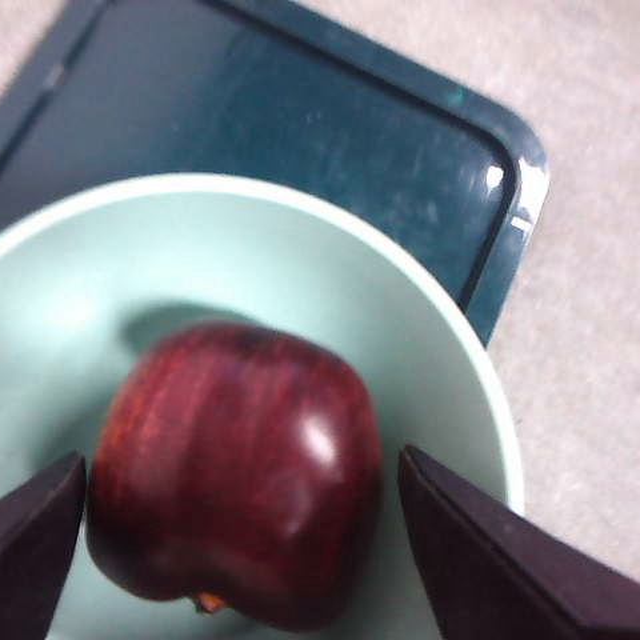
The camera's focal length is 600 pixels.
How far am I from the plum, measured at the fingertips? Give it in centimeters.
2.0 cm
